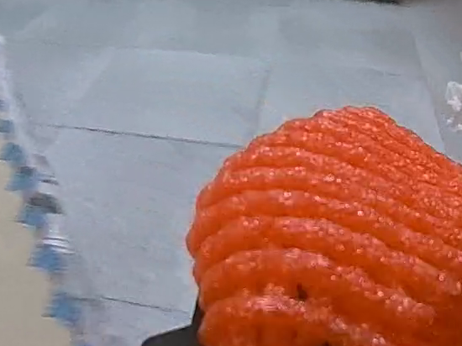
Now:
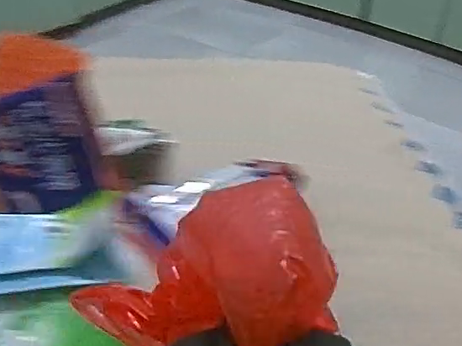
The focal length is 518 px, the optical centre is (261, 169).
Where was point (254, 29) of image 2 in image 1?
[23, 10]
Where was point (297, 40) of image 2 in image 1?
[66, 8]
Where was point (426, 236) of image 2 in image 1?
out of view
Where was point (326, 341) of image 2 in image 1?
on the gripper
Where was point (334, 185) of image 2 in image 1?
out of view
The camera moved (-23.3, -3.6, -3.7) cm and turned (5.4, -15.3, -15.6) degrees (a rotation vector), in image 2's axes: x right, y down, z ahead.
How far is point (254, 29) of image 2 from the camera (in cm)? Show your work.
In image 1: (23, 10)
Lens distortion: too large to triangulate
Estimated depth ≈ 223.4 cm
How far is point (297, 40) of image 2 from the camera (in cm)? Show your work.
In image 1: (66, 8)
Lens distortion: too large to triangulate
Estimated depth ≈ 218.4 cm
